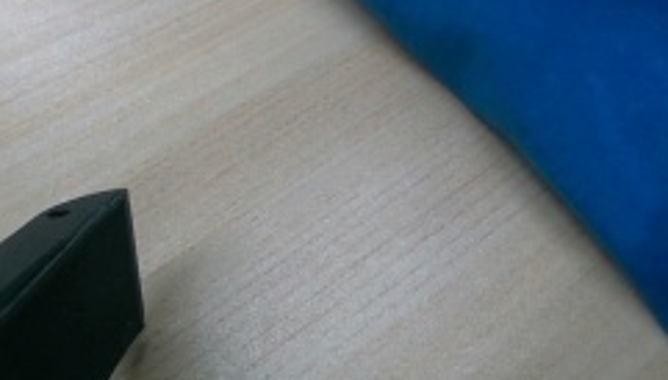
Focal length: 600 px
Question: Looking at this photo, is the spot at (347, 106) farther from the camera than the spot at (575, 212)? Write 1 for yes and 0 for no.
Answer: 1

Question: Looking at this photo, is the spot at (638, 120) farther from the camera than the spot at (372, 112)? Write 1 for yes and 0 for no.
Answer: 0

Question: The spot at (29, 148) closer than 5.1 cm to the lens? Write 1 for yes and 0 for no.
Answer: 0

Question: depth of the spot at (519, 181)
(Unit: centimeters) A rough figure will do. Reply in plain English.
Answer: The camera depth at the spot at (519, 181) is 11 cm.

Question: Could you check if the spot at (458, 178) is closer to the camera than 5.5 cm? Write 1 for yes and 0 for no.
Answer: 0

